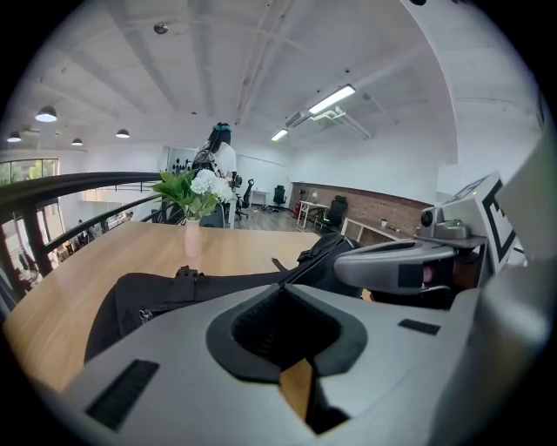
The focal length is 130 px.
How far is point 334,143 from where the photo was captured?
11.827 ft

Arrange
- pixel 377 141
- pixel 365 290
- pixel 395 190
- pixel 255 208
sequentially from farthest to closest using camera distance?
pixel 255 208
pixel 377 141
pixel 395 190
pixel 365 290

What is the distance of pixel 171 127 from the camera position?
3.840 meters

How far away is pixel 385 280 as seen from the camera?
0.079 m

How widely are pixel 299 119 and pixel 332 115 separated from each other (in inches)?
34.09

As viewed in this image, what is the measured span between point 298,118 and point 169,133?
5.322 m

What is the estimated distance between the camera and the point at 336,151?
356.4 cm

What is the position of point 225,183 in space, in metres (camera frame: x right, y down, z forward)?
(-0.156, -0.111, 0.361)

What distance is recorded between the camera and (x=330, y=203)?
12.829 feet

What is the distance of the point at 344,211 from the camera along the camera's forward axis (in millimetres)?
3232

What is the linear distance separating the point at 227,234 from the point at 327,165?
13.764 feet

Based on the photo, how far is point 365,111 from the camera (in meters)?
2.136

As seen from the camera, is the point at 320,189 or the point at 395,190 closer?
the point at 395,190

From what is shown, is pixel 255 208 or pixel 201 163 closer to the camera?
pixel 201 163

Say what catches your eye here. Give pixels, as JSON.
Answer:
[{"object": "person", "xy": [221, 160]}]

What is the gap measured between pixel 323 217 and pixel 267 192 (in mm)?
3033

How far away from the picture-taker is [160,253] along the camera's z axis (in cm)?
35.6

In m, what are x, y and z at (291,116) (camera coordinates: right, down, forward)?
(0.423, -3.413, 3.587)
